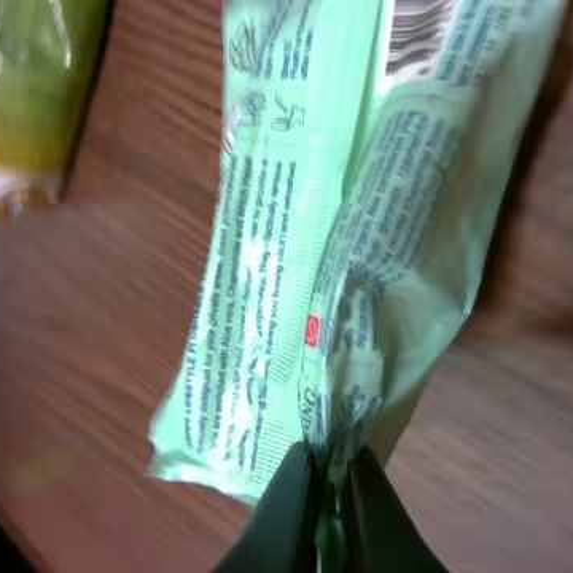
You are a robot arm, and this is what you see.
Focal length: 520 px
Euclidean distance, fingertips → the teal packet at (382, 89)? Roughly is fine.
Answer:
7 cm
